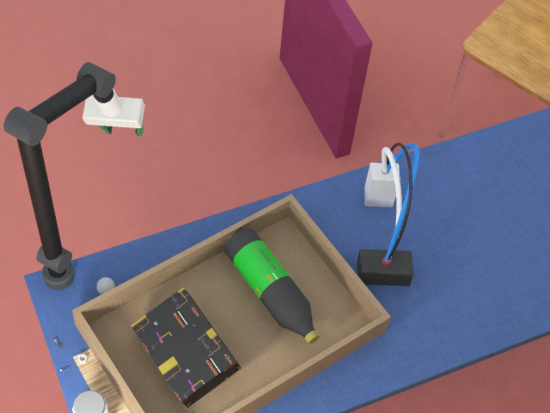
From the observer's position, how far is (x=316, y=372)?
2.302 metres

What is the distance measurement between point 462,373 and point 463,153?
780mm

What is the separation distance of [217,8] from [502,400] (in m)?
1.828

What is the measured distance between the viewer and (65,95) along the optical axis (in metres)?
2.004

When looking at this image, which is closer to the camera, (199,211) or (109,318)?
(109,318)

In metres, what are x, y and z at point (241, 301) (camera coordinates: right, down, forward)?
(-0.080, 0.224, 2.399)

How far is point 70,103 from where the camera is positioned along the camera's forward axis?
2.010 metres

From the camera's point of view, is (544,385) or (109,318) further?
(544,385)

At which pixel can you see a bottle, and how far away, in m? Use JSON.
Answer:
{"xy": [271, 283], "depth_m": 2.333}

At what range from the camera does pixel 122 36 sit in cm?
379.9

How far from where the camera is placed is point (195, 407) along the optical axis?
2245 millimetres

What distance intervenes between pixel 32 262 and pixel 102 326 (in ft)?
3.204

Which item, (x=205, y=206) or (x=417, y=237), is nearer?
(x=417, y=237)

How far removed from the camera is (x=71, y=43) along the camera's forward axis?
3.764m

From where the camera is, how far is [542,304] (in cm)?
244.9

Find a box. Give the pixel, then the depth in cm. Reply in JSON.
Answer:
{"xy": [186, 348], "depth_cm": 223.8}

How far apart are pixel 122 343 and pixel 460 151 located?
102.5 cm

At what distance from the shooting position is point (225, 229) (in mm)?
2424

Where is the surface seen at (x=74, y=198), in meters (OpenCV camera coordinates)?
(-0.668, -0.027, 3.383)
